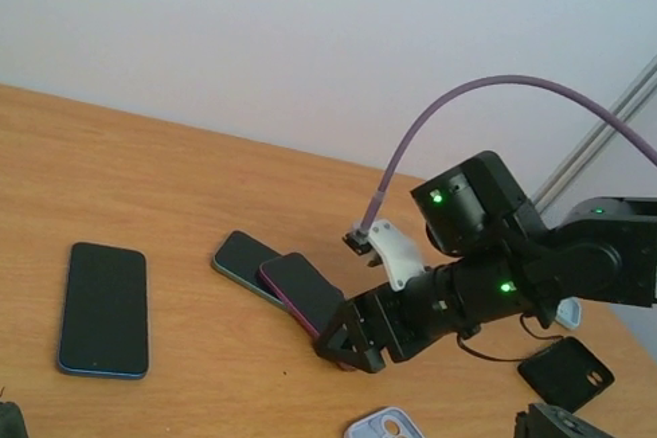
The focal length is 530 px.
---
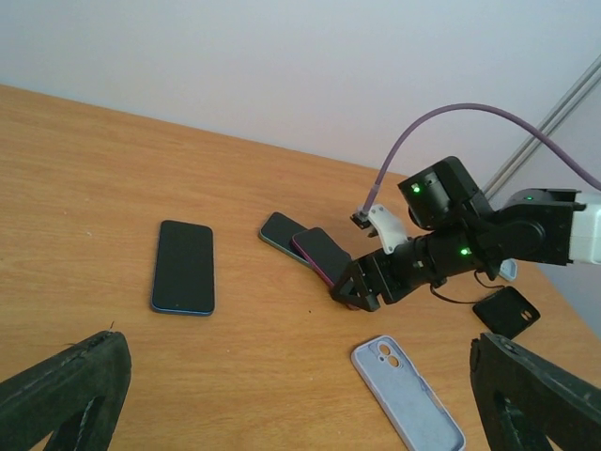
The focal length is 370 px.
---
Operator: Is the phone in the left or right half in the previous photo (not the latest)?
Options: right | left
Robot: left
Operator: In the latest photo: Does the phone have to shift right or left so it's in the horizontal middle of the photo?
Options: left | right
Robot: right
